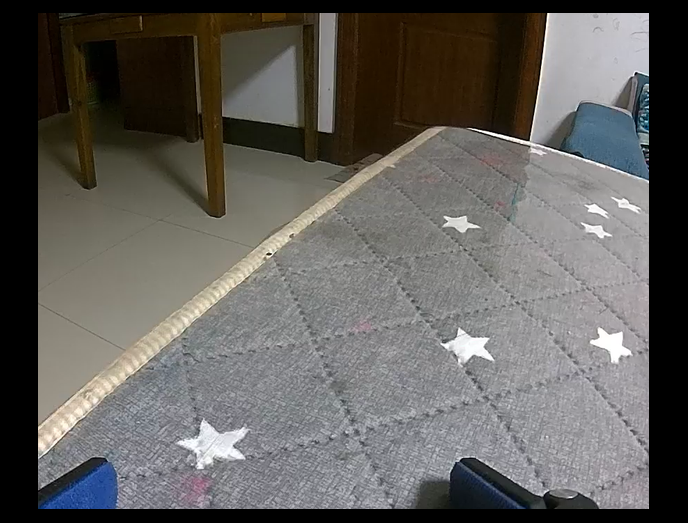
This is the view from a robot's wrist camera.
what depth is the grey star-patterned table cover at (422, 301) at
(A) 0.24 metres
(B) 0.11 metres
(A)
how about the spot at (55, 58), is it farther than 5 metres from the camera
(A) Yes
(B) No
(B)
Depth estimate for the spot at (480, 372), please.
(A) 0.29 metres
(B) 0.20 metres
(B)
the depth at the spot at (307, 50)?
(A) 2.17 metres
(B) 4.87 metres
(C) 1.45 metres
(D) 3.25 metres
(A)
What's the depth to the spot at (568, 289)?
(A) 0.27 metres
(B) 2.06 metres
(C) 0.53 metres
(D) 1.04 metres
(A)
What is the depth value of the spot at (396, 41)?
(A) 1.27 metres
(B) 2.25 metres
(B)
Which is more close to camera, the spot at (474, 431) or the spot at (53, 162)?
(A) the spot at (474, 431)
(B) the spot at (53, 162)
(A)
